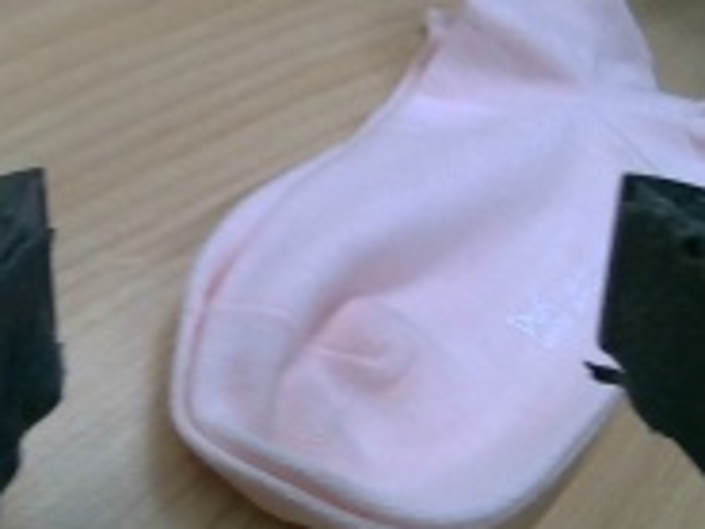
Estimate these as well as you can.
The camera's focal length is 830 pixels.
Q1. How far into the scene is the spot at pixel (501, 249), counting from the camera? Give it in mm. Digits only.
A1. 181

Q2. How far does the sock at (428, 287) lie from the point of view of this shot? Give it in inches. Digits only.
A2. 6.6

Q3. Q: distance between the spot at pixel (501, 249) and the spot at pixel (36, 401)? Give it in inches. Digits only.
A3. 4.5

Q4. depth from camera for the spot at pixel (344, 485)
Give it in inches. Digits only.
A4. 5.1

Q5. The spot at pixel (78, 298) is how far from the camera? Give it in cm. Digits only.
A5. 14.2

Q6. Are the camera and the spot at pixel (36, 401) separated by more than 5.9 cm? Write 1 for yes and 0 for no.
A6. 1

